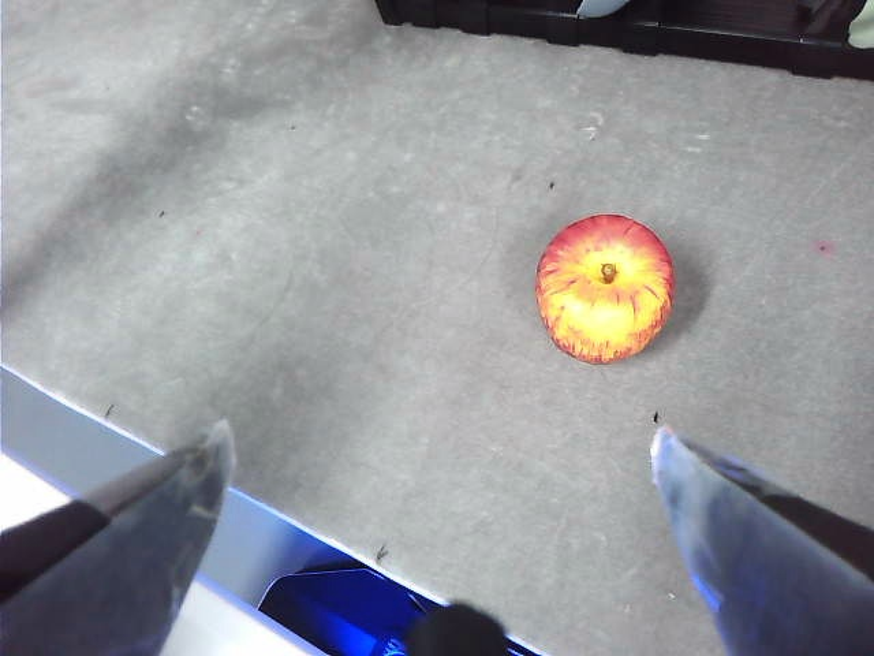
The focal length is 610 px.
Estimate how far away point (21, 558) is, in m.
0.078
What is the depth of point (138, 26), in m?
0.611
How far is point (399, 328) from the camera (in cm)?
38.9
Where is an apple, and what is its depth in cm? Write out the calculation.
Position in the image: (604, 286)
Edges: (605, 215), (605, 362)
Size in the image = 362 - 215 = 147 px
Real size ≈ 7.5 cm
Depth = focal length · real size / size in the image = 610 · 7.5 / 147 = 31.1 cm
